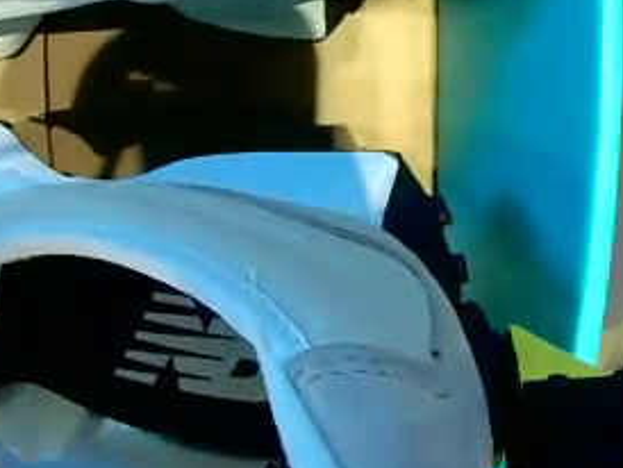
Q: I need to know: is the point at (392, 114) nearer the camera than the point at (396, 405) is? (yes/no)
A: no
Q: Distance between the point at (139, 248) and the point at (583, 282) please
Round it. Tell me briefly.
A: The distance separating the point at (139, 248) and the point at (583, 282) is roughly 5 inches.
Q: Is the distance from the camera to the point at (139, 248) smaller than the distance from the camera to the point at (583, 282)? (yes/no)
A: yes
